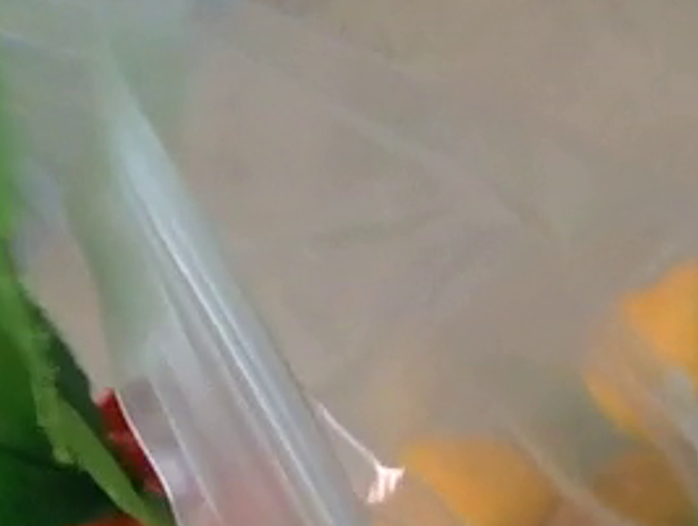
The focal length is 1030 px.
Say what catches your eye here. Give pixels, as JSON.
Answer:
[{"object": "zipper", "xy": [270, 522]}]

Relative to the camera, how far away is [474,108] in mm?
482

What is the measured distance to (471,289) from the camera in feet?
1.419

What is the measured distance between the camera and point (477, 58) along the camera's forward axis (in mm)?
498

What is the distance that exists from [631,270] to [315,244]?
0.521 feet

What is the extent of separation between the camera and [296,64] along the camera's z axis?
0.576 m

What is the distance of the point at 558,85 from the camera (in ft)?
1.493

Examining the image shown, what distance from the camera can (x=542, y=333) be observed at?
0.405 meters

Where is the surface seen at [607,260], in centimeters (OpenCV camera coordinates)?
(10.2, -0.1, 39.9)

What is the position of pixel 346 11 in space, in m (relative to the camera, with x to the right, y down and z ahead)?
(0.000, -0.139, 0.585)

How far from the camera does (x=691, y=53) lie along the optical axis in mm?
415

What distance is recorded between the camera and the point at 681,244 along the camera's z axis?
0.377m

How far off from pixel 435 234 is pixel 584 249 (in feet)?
0.248
